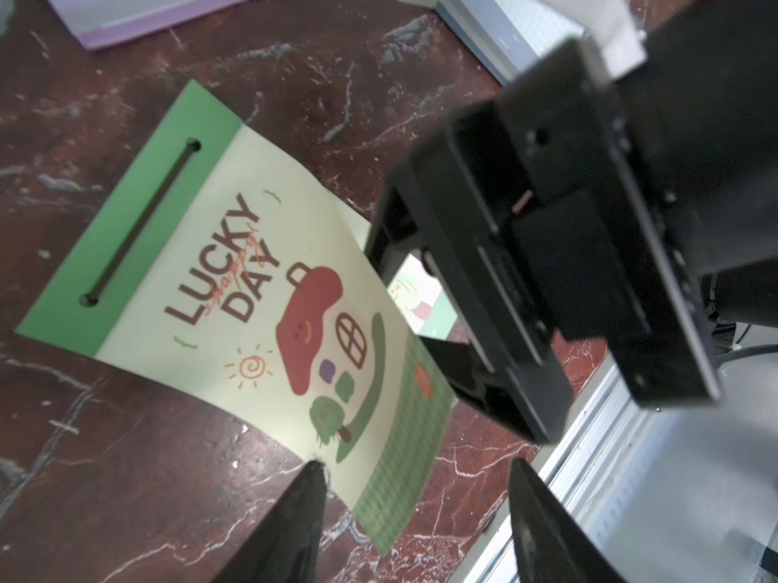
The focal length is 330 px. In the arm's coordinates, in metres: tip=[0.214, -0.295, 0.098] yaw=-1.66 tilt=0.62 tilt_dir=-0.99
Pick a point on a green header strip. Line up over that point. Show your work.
Green header strip: pixel (69, 325)
Where the gripper would land: (334, 378)
Error right in the picture ≈ -0.092 m
Error up in the picture ≈ 0.035 m
Picture right, in the arm's axes = (cos(yaw), sin(yaw)) = (cos(-1.66), sin(-1.66)) = (-0.089, -0.996)
Picture up, in the arm's axes = (-sin(yaw), cos(yaw)) = (0.996, -0.089)
Move = error right × picture right + error up × picture up = -0.092 × (-0.089, -0.996) + 0.035 × (0.996, -0.089) = (0.043, 0.089) m
Target = tip + move = (0.214, -0.295) + (0.043, 0.089) = (0.257, -0.206) m
Distance to move = √(0.043² + 0.089²) = 0.099 m
Already lined up (within 0.02 m)? 0.099 ≥ 0.02, so no
